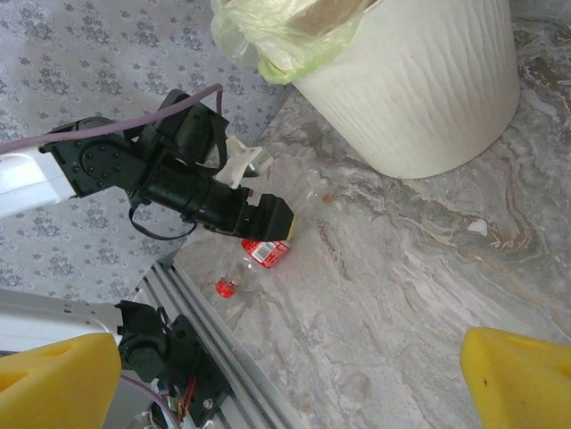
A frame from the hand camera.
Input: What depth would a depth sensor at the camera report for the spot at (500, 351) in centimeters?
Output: Approx. 7.7 centimeters.
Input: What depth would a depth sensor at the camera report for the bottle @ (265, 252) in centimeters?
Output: Approx. 51.8 centimeters.
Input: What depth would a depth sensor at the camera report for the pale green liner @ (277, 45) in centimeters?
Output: Approx. 31.8 centimeters.
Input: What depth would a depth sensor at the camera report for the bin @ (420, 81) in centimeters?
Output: Approx. 32.8 centimeters.
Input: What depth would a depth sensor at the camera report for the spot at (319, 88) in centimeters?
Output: Approx. 36.0 centimeters.
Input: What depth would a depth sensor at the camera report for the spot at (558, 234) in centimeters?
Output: Approx. 33.1 centimeters.
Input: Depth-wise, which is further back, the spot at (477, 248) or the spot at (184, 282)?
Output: The spot at (184, 282).
